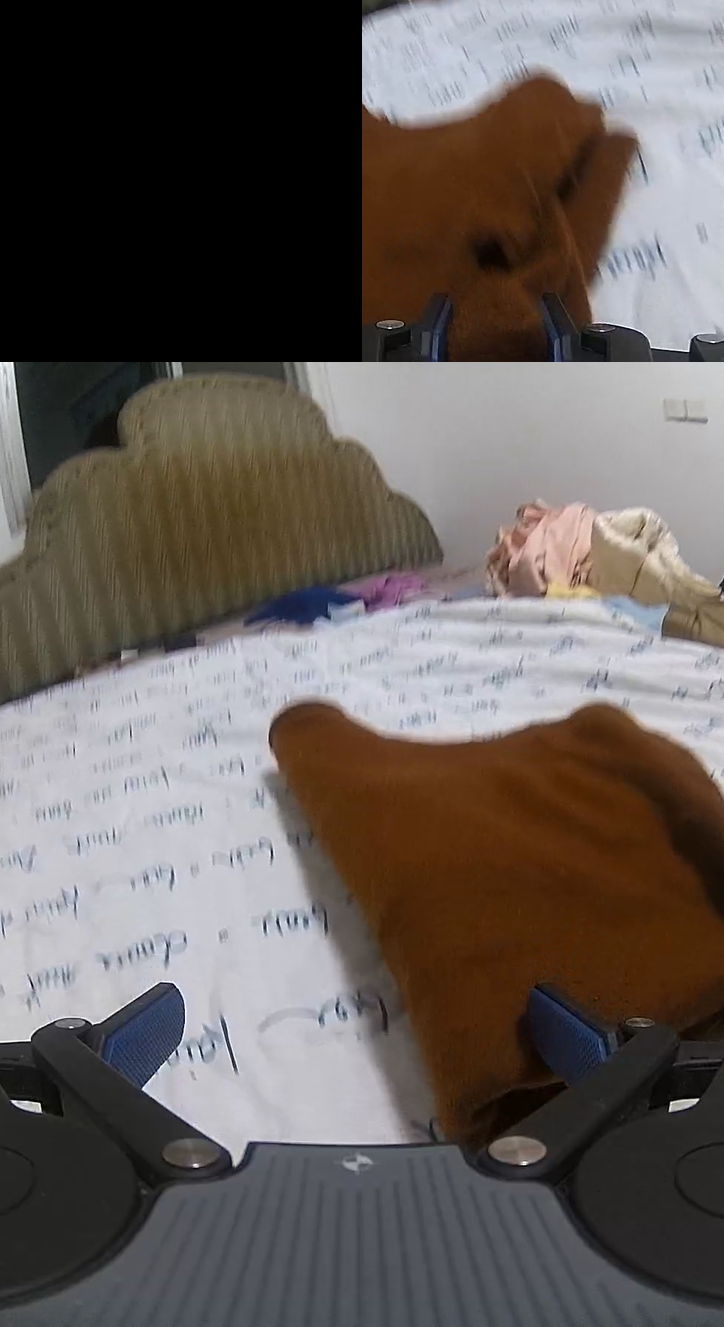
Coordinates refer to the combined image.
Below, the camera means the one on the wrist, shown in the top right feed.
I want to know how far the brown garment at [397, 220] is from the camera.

21.2 centimetres

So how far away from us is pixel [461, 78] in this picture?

45.4 centimetres

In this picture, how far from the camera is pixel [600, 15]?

46.7 centimetres

